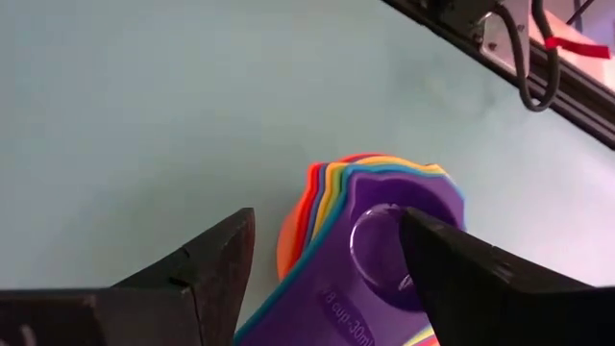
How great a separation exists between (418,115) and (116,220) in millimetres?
202

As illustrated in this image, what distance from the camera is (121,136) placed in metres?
0.162

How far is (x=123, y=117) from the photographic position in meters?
0.165

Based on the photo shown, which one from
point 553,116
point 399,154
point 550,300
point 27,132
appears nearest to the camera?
point 550,300

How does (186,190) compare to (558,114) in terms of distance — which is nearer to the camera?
(186,190)

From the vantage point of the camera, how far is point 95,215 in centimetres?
14.6

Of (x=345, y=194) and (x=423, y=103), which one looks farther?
(x=423, y=103)

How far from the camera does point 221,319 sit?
0.075 metres

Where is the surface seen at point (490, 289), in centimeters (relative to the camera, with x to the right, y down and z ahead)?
(3.8, 2.4, 6.4)

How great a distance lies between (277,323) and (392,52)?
0.220 meters

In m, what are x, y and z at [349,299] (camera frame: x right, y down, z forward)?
(0.014, 0.040, 0.098)

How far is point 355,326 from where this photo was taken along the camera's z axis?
0.096 meters

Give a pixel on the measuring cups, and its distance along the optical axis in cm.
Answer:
(370, 239), 11.7 cm

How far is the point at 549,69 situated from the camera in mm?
266

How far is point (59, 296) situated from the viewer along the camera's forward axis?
35 mm

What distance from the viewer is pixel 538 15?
25.9 centimetres

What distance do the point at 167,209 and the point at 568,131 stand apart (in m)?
0.334

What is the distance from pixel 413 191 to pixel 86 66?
0.179 m
